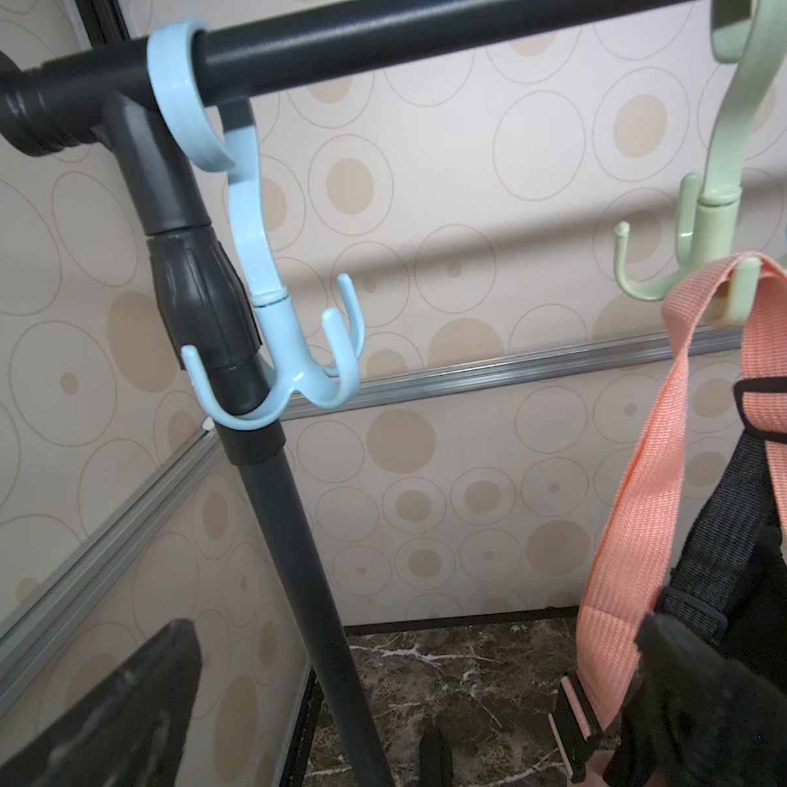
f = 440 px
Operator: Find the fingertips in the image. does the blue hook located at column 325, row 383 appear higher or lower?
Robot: The blue hook located at column 325, row 383 is higher in the image.
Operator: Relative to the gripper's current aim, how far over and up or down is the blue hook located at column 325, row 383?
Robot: Adjust 3.7 centimeters left and 1.2 centimeters up.
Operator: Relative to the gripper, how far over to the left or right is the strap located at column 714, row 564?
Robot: My estimate is 15.1 centimeters right.
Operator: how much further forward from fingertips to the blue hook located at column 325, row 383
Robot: Estimated 9.5 centimeters.
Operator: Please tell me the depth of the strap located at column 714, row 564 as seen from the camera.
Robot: Approximately 22.4 centimeters.
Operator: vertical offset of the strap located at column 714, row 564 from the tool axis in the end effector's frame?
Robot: The gripper should go 8.6 centimeters down.
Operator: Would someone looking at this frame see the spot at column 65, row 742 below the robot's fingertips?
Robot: Yes.
